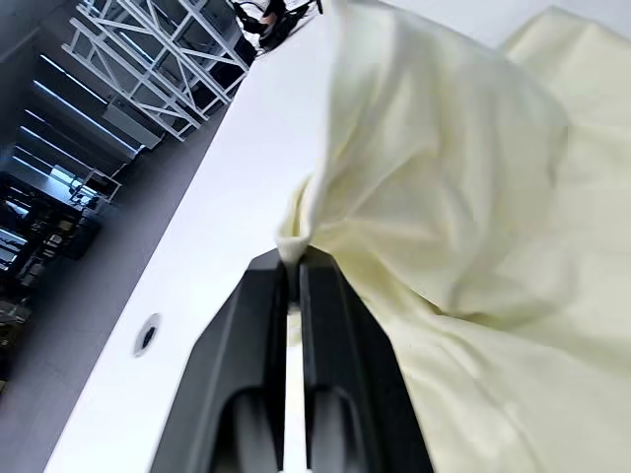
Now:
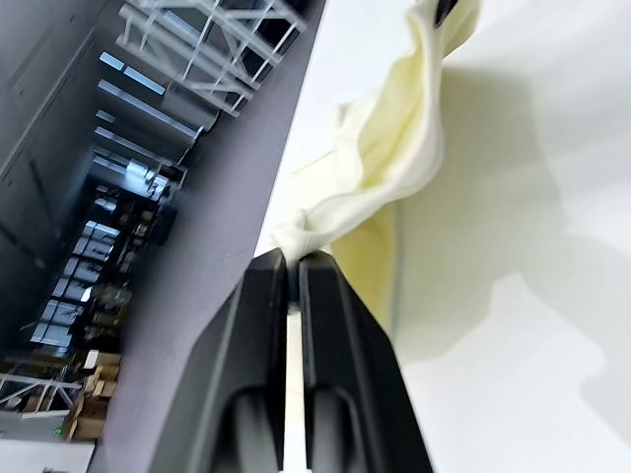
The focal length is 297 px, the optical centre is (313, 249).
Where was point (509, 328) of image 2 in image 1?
hidden
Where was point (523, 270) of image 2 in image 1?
hidden
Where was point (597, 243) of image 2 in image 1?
hidden
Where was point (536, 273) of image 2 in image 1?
hidden
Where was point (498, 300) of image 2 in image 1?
hidden
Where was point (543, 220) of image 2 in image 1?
hidden
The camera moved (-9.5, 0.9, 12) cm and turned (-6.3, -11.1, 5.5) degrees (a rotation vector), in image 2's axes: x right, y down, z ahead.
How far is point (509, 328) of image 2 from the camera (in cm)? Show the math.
In image 1: hidden, so can't triangulate
Depth by eye ≈ 16.6 cm
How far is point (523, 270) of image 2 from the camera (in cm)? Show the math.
In image 1: hidden, so can't triangulate
Depth by eye ≈ 17.1 cm
